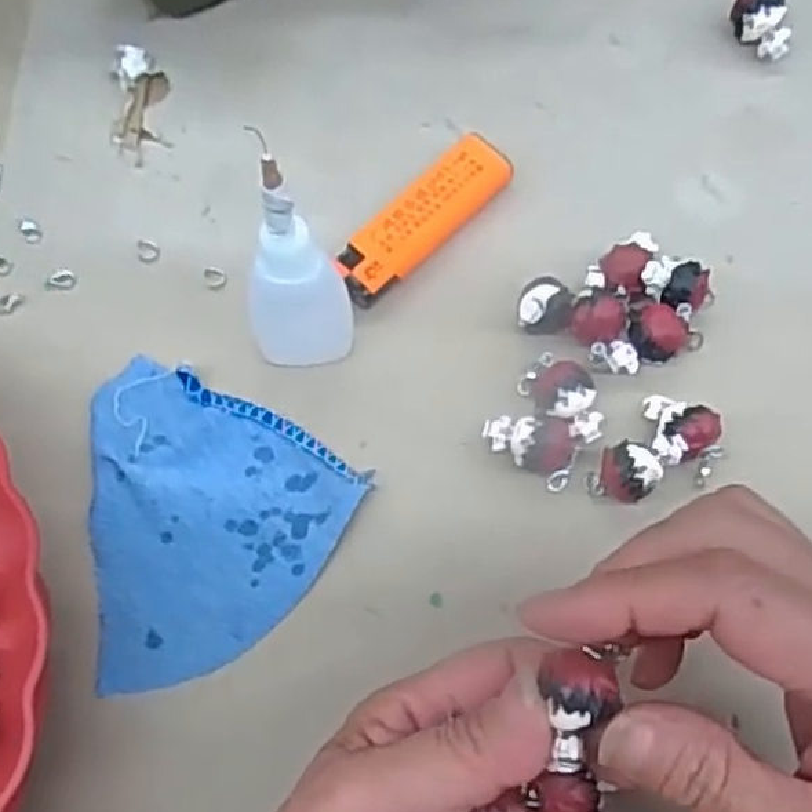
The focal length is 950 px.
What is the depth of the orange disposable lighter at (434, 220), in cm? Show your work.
Edge pixels: (346, 286), (497, 148)
True size ~ 7.8 cm
Apparent size = sqrt((497 - 346)**2 + (286 - 148)**2) = 205 px
Distance from the camera = focal length * true size / apparent size = 950 * 7.8 / 205 = 36.1 cm
